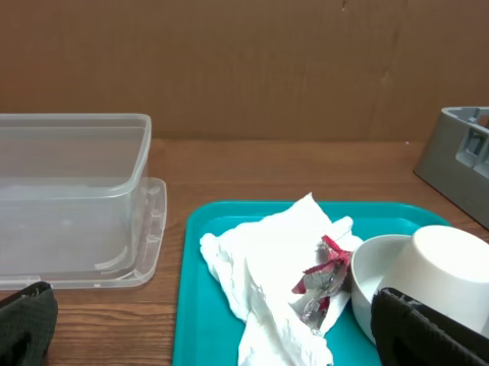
Give the depth of the teal tray @ (209, 326) relative to the camera.
A: 269 millimeters
B: 65 millimeters
C: 132 millimeters
Answer:
A
How much do the fingers need to go left or right to get in line with the teal tray @ (209, 326)?
Answer:
Left 6 millimeters
Left of the end effector or right of it, where's the white cup @ (446, 270)?
A: left
B: right
Answer:
B
To get the teal tray @ (209, 326) straight ahead of the gripper, up or down in its camera view?
A: up
B: down
Answer:
B
How far ahead of the fingertips, along the gripper's axis, is the white cup @ (446, 270)?
A: 98 millimeters
B: 202 millimeters
Answer:
A
